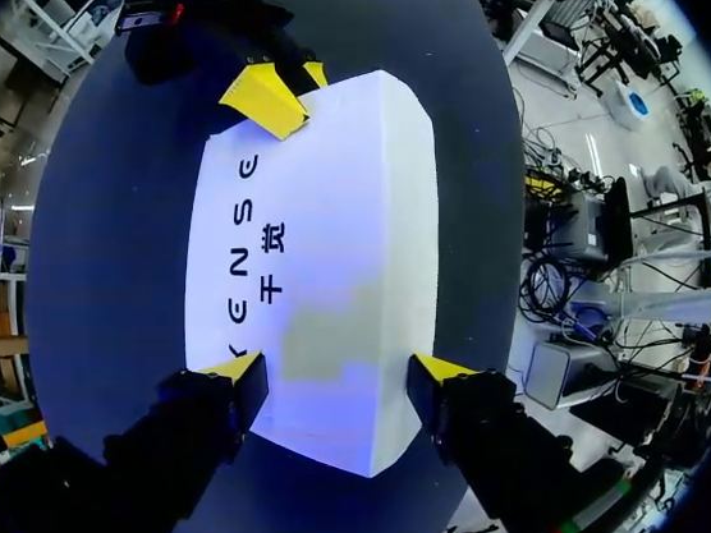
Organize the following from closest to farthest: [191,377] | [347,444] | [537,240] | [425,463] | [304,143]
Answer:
[191,377]
[347,444]
[304,143]
[425,463]
[537,240]

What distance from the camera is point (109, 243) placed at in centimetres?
19.2

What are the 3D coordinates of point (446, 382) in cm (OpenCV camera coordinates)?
(3.0, 3.8, 7.9)

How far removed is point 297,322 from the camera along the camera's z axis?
0.357 ft

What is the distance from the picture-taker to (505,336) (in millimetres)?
202

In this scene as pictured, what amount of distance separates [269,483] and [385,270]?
0.245m

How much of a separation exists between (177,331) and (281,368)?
0.146 m

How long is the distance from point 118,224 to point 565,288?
1274 millimetres

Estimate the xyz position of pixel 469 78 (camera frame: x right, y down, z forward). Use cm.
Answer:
(12.3, -19.3, 21.2)

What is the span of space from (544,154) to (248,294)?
144.7 cm

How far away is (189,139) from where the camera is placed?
20.0 cm

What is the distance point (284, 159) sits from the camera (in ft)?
0.401

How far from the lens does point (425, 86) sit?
0.209 m

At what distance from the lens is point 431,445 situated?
0.636ft

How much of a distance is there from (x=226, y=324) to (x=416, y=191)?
0.381 feet

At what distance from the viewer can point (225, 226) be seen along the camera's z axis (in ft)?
0.437

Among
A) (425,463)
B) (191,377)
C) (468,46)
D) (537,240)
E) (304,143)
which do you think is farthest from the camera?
(537,240)

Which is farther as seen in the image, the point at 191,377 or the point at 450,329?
the point at 450,329

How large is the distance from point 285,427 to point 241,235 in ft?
0.321

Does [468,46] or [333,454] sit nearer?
[333,454]

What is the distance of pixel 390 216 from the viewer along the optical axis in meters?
0.097

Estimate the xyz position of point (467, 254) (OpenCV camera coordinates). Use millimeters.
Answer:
(89, -9, 203)

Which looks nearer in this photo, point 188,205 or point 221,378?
point 221,378
